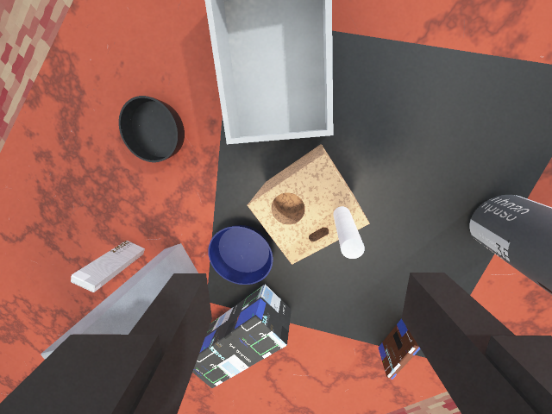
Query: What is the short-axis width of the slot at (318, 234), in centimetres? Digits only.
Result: 0.7
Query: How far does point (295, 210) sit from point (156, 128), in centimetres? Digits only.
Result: 17.0
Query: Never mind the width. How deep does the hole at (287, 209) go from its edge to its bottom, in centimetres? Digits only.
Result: 2.5
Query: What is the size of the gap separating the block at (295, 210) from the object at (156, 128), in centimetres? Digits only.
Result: 9.4
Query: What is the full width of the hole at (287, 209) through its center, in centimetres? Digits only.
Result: 2.5
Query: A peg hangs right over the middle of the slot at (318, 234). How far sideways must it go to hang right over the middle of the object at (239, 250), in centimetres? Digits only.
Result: 10.3
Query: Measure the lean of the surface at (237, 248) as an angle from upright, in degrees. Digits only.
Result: 90
